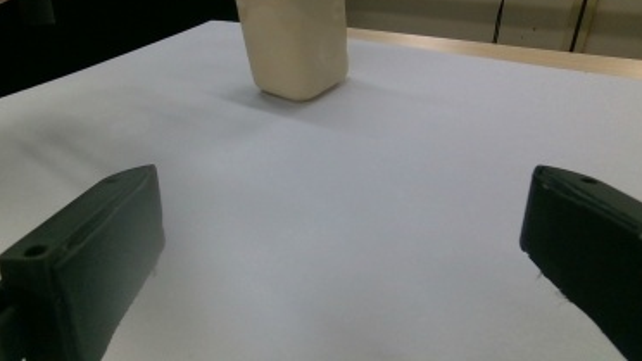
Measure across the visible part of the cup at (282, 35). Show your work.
Physical size ≈ 9.6 cm
Endpoints: (246, 40), (345, 28)
Size in the image = √((345 − 246)² + (40 − 28)²) = 100 px
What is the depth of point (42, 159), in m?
0.344
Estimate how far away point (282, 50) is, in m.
0.340
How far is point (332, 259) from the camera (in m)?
0.208
